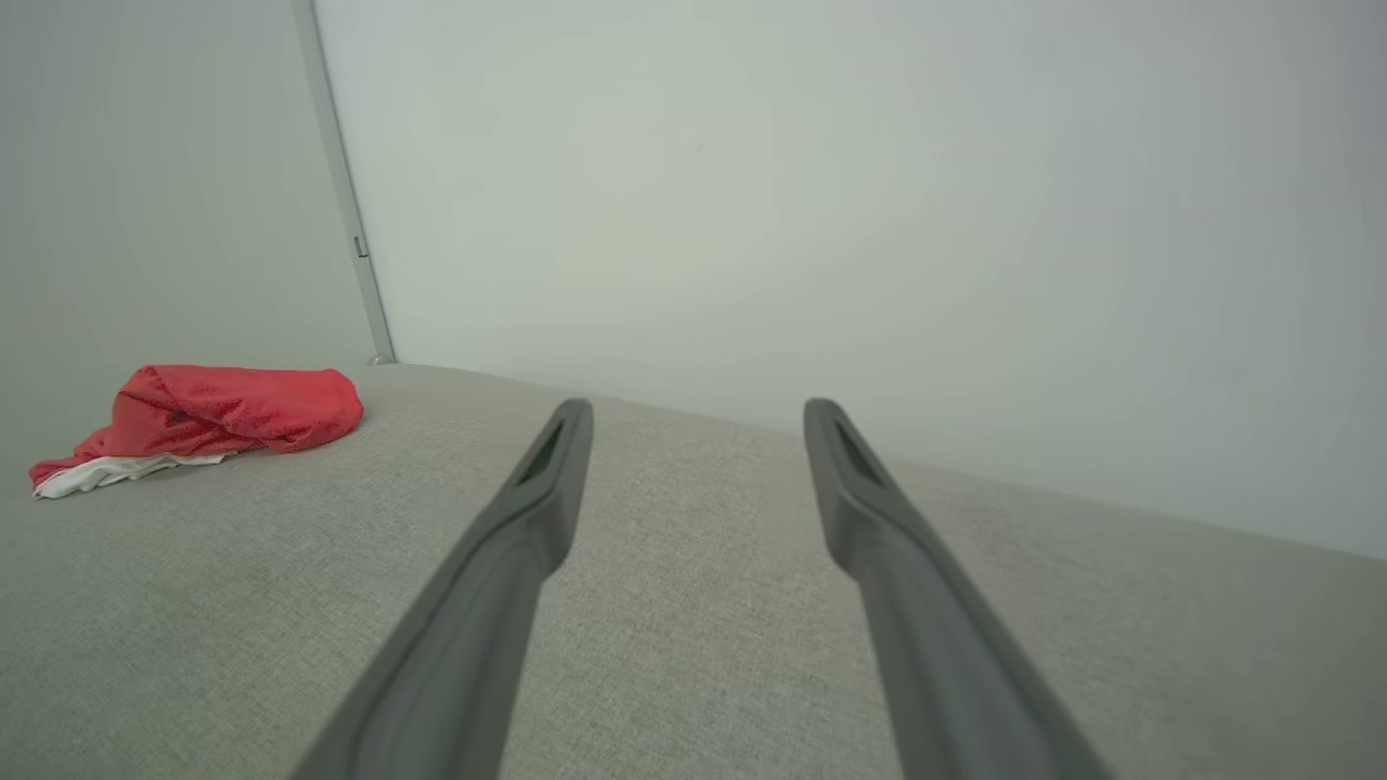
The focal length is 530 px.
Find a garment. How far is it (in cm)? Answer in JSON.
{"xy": [190, 410], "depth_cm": 41.0}
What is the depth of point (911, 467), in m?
0.446
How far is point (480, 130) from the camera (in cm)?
75.4
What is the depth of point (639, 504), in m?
0.372
